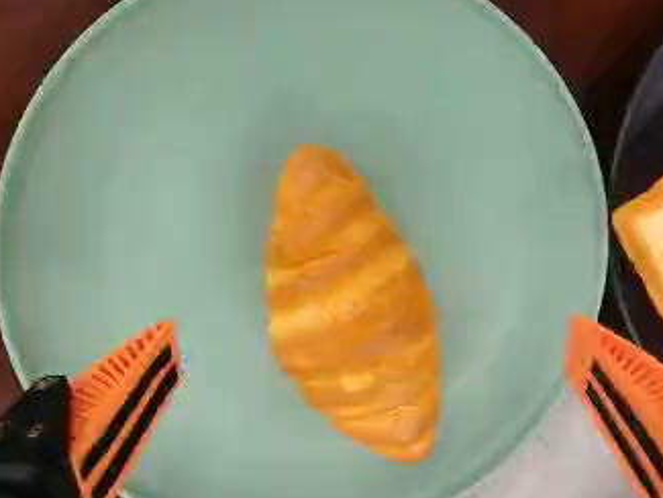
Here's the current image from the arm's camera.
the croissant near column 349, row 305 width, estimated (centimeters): 6.3
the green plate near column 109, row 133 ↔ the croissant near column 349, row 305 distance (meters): 0.115
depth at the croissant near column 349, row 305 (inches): 7.0
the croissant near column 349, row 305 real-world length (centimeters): 12.0
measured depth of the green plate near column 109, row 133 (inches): 7.5
